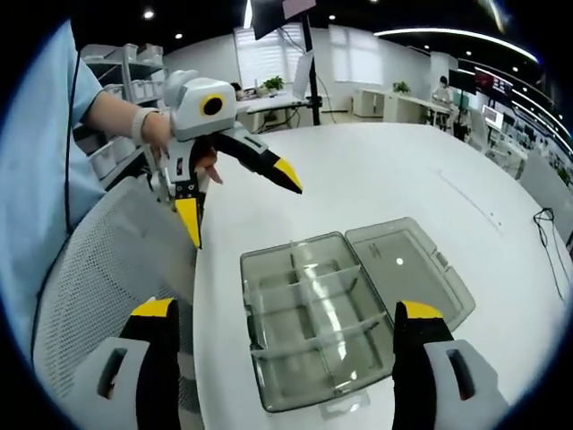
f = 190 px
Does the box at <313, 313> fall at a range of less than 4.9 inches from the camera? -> No
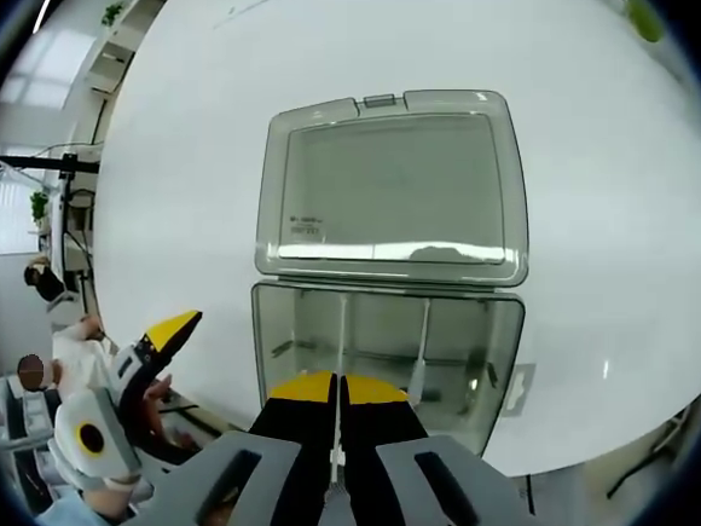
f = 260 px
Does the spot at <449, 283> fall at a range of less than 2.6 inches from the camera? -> No
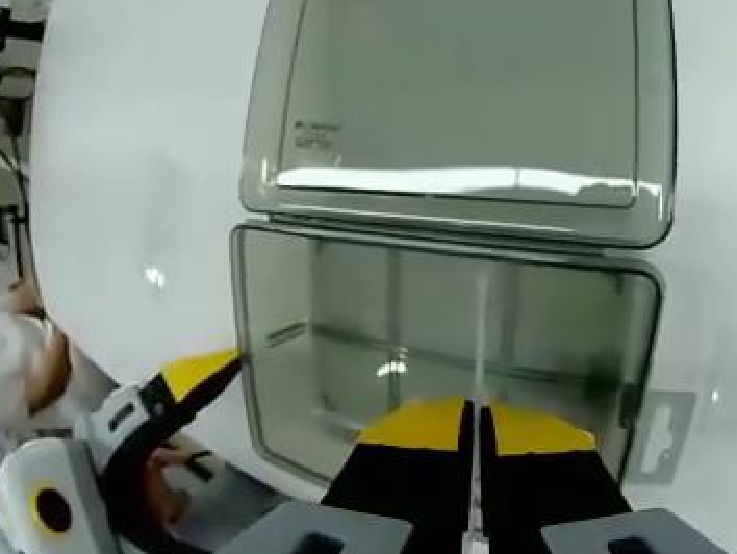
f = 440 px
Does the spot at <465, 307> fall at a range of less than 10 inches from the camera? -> Yes
